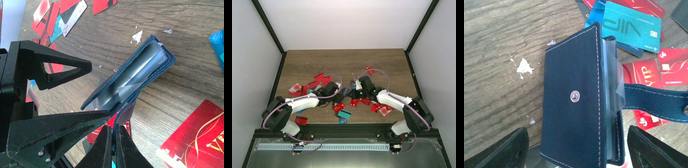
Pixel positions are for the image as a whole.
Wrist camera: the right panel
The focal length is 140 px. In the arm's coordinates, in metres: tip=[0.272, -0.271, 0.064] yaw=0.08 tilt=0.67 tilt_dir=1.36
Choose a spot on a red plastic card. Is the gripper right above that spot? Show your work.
Red plastic card: at (641, 75)
Going straight down, the gripper lands at: (578, 135)
Error right in the image ≈ 0.096 m
Error up in the image ≈ 0.063 m
Image right, in the arm's axes = (cos(yaw), sin(yaw)) = (cos(0.08), sin(0.08)) = (0.997, 0.080)
Image up, in the arm's axes = (-sin(yaw), cos(yaw)) = (-0.080, 0.997)
Move = error right · image right + error up · image up = 0.096 · (0.997, 0.080) + 0.063 · (-0.080, 0.997) = (0.091, 0.070) m
New position = tip + move = (0.272, -0.271) + (0.091, 0.070) = (0.363, -0.201) m
Distance to move = √(0.091² + 0.070²) = 0.115 m
Lined up (within 0.02 m)? 0.115 ≥ 0.02, so no
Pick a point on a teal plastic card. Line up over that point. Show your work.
Teal plastic card: at (629, 26)
Going straight down, the gripper lands at: (578, 135)
Error right in the image ≈ 0.083 m
Error up in the image ≈ 0.129 m
Image right, in the arm's axes = (cos(yaw), sin(yaw)) = (cos(0.08), sin(0.08)) = (0.997, 0.080)
Image up, in the arm's axes = (-sin(yaw), cos(yaw)) = (-0.080, 0.997)
Move = error right · image right + error up · image up = 0.083 · (0.997, 0.080) + 0.129 · (-0.080, 0.997) = (0.072, 0.135) m
New position = tip + move = (0.272, -0.271) + (0.072, 0.135) = (0.344, -0.136) m
Distance to move = √(0.072² + 0.135²) = 0.153 m
Lined up before the move (within 0.02 m)? 0.153 ≥ 0.02, so no
